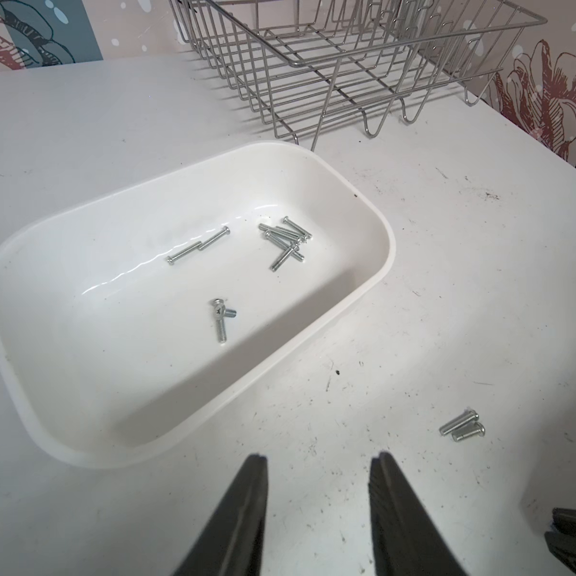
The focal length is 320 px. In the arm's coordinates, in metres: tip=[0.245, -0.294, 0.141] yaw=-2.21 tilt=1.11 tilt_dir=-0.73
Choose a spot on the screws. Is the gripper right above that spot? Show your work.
Screws: pixel (221, 324)
Going straight down, the gripper lands at: (284, 503)
Offset right in the picture ≈ -0.057 m
Offset up in the picture ≈ 0.110 m
Picture right, in the arm's axes = (cos(yaw), sin(yaw)) = (cos(-2.21), sin(-2.21)) = (-0.597, -0.803)
Picture up, in the arm's axes = (-sin(yaw), cos(yaw)) = (0.803, -0.597)
Move = offset right · picture right + offset up · picture up = -0.057 · (-0.597, -0.803) + 0.110 · (0.803, -0.597) = (0.122, -0.020) m
Target = tip + move = (0.245, -0.294) + (0.122, -0.020) = (0.367, -0.314) m
Distance to move = √(0.122² + (-0.020)²) = 0.124 m
Lined up (within 0.02 m)? 0.124 ≥ 0.02, so no
